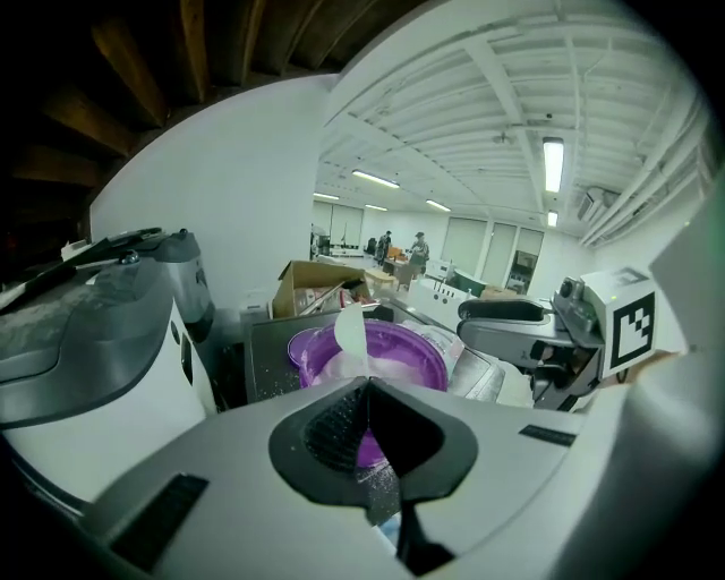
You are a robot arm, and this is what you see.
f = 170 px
Operator: how far away is the surface at x=321, y=207 from the camera in this shot
1: 55.9 in 2: 103.2 in 3: 190.3 in 4: 351.1 in
Robot: 3
Operator: In terms of depth, which comes first from the camera: the thin white scoop seen at x=350, y=329 or the surface at x=332, y=282?
1: the thin white scoop seen at x=350, y=329 2: the surface at x=332, y=282
Robot: 1
Operator: Pick the farther one: the tub seen at x=401, y=344 or the surface at x=470, y=173.
1: the tub seen at x=401, y=344 2: the surface at x=470, y=173
Robot: 2
Operator: From where the camera is, is the surface at x=412, y=287 the more distant one compared to the surface at x=232, y=225?
1: Yes 2: No
Robot: 1
Operator: What distance is the surface at x=265, y=347 from the camera at?
1: 15.3 in 2: 2.2 in 3: 8.1 in 4: 4.3 in
Robot: 1
Operator: The surface at x=342, y=159 is how far from the camera?
1: 37.0 in 2: 64.7 in 3: 113.4 in 4: 21.1 in
Robot: 3
Operator: Measure the straight-line distance from the surface at x=265, y=347 to the thin white scoop seen at x=350, y=329.
1: 8.8 in 2: 5.5 in 3: 14.2 in
Robot: 3
